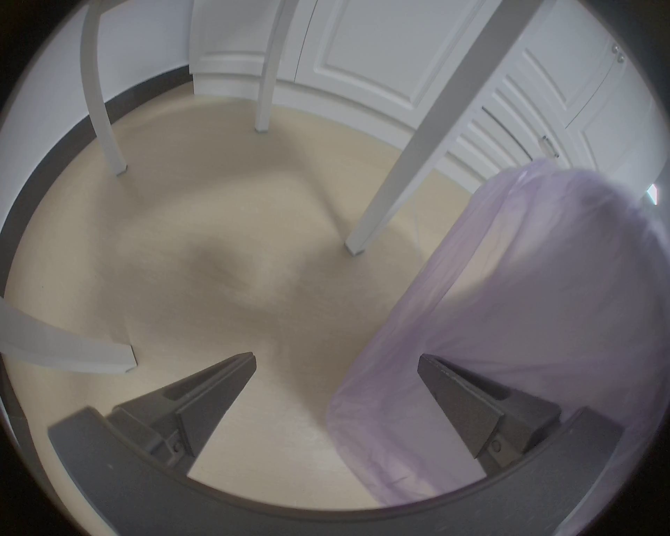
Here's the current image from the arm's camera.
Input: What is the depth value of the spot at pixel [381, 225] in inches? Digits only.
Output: 8.2
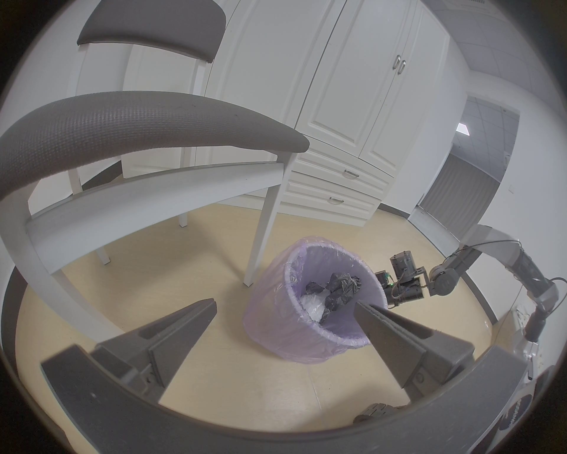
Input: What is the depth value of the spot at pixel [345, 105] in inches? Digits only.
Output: 22.4
